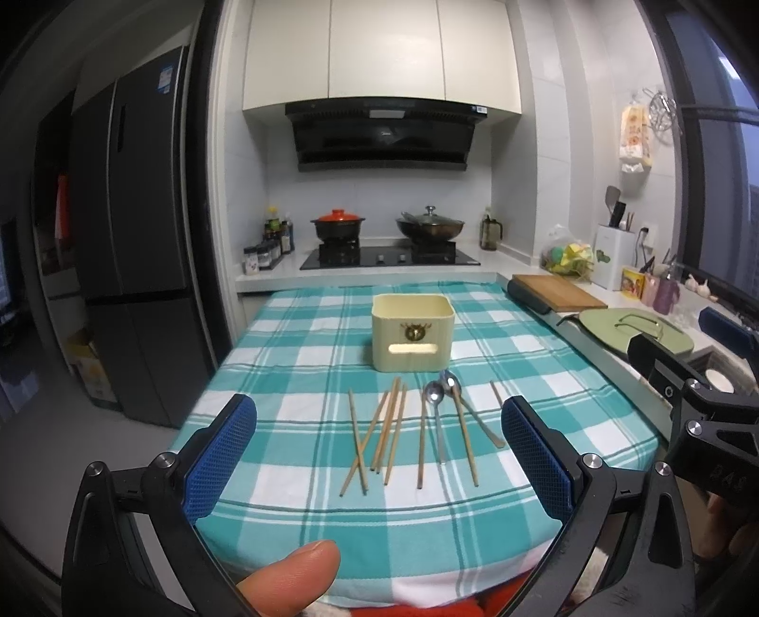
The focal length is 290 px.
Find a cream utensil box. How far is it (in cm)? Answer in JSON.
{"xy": [412, 326], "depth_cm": 54.3}
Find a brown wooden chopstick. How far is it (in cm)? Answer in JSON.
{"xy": [399, 420], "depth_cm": 45.1}
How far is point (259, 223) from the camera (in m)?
1.304
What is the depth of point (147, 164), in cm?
76.5
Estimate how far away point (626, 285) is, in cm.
82.9
